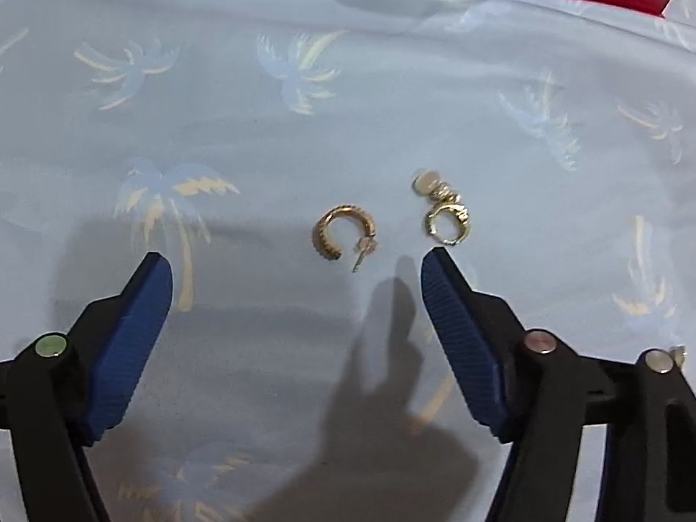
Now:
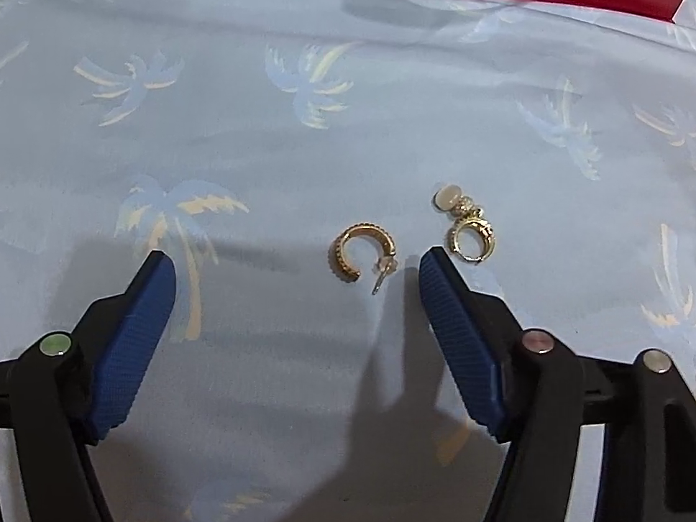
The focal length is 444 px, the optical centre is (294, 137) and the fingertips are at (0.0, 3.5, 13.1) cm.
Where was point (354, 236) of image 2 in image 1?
[337, 217]
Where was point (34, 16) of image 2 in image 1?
[33, 2]
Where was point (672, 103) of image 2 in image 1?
[656, 98]
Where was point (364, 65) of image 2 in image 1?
[351, 54]
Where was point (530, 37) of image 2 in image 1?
[515, 29]
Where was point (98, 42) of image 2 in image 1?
[97, 29]
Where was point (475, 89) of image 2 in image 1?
[458, 79]
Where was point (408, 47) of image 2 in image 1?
[395, 37]
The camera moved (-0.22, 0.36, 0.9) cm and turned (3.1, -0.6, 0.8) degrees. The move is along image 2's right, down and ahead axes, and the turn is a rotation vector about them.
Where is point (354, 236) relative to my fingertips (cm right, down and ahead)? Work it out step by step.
In image 1: (337, 217)
Lens distortion: too large to triangulate
Depth: about 13.2 cm
Right of the camera = (x - centre x) * depth / focal length = (354 - 294) * 13.2 / 444 = 1.8 cm
Down from the camera = (y - centre y) * depth / focal length = (236 - 137) * 13.2 / 444 = 2.9 cm
Offset = (right, down, depth) - fingertips = (1.8, 2.9, 13.2) - (0.0, 3.5, 13.1) = (1.8, -0.6, 0.1) cm
Between the fingers? yes
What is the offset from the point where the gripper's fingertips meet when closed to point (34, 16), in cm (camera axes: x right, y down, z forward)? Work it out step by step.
In image 1: (33, 2)
Lens distortion: too large to triangulate
Depth: about 21.0 cm
Right of the camera: about -14.5 cm
Down from the camera: about -6.7 cm
Offset = (right, down, depth) - fingertips = (-14.5, -6.7, 21.0) - (0.0, 3.5, 13.1) = (-14.5, -10.2, 7.9) cm
Between the fingers? no
